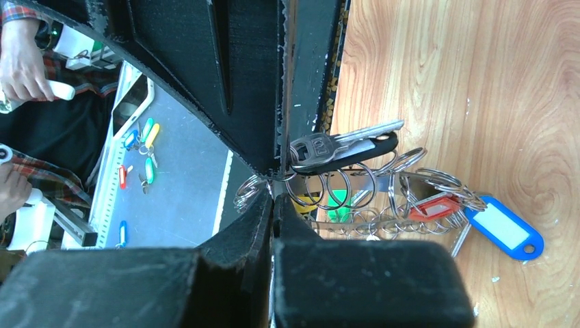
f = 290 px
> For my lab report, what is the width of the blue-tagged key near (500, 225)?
0.022 meters.
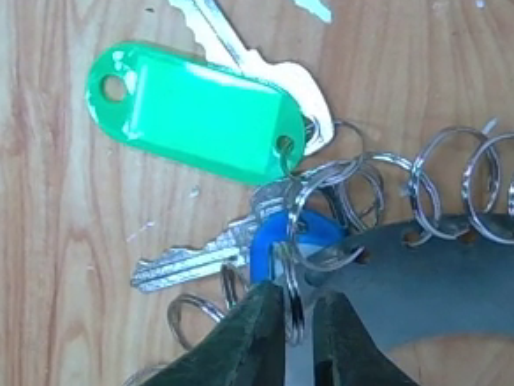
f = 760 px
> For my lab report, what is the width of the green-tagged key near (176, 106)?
0.021 meters.
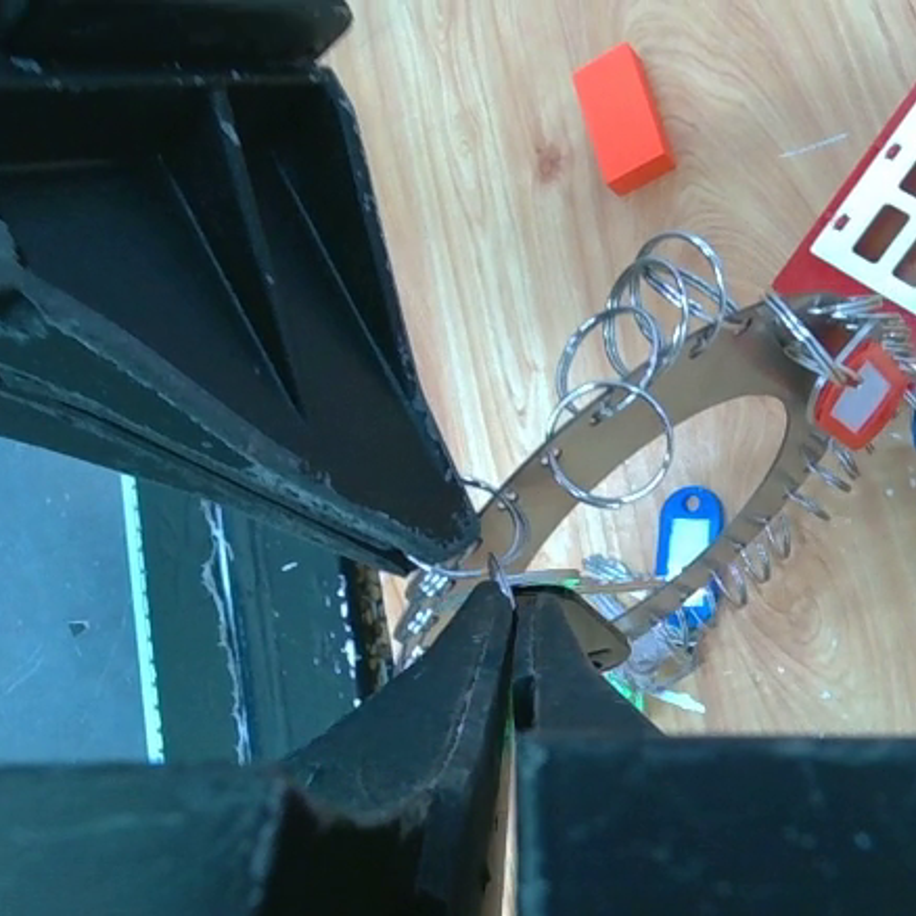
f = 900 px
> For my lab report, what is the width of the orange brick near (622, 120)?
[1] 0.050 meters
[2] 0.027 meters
[2]
